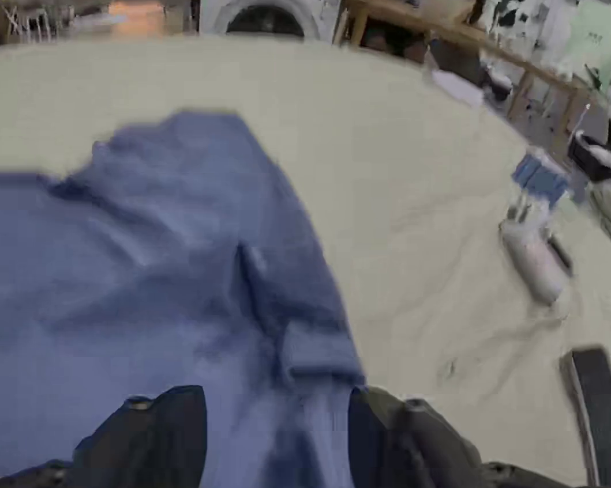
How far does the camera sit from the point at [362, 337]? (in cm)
22.0cm from the camera.

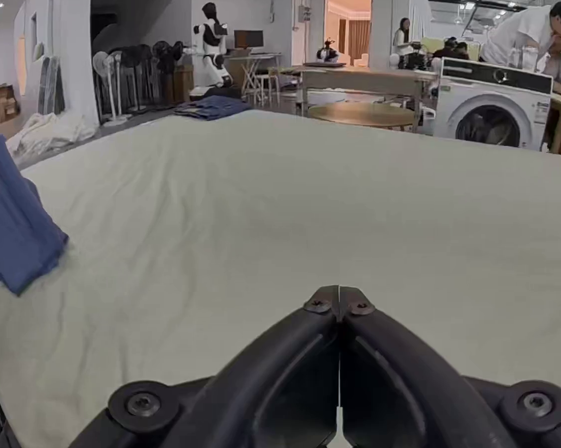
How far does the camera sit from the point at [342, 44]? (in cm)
561.6cm from the camera.

